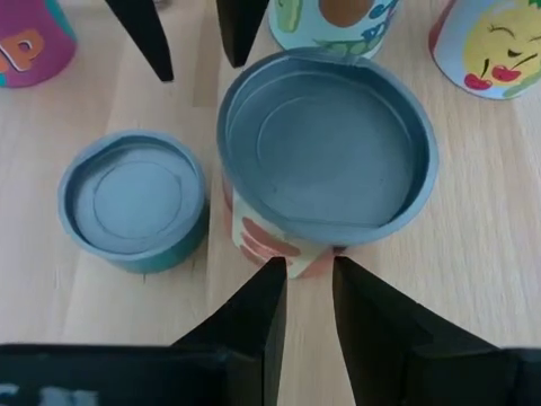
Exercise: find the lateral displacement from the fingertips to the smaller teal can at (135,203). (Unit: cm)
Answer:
For the smaller teal can at (135,203): 7.5 cm left.
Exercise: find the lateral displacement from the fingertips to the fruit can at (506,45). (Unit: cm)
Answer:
For the fruit can at (506,45): 9.5 cm right.
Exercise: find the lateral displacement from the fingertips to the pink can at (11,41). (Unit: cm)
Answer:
For the pink can at (11,41): 14.6 cm left.
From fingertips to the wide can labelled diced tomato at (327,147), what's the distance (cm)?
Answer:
The fingertips are 3.9 cm from the wide can labelled diced tomato at (327,147).
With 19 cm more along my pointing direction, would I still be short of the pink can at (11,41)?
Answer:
no
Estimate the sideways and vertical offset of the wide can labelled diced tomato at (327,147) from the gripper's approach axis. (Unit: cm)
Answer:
In the gripper's own frame, pointing the fingers straight at the wide can labelled diced tomato at (327,147) calls for a shift of 0.7 cm right and 3.4 cm up.
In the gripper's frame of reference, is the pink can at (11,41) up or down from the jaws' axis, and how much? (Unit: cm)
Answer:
For the arm to point straight at the pink can at (11,41), its up/down shift in the gripper frame is 7.2 cm up.
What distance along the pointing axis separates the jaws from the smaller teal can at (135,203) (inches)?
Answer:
Around 2.6 in forward.
